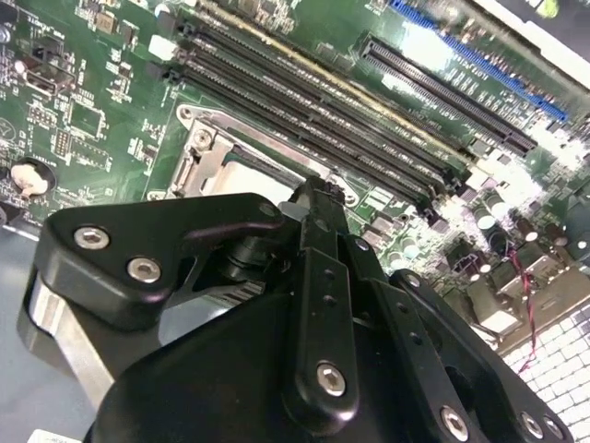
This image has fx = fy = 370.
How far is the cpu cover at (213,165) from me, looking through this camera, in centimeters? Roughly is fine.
around 18 cm
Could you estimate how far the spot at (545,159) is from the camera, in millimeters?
around 174 mm
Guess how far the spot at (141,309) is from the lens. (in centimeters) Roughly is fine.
around 7 cm
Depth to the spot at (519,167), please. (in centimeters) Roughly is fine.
around 18 cm
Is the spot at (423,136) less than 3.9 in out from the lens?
no
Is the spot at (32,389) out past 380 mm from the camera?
no
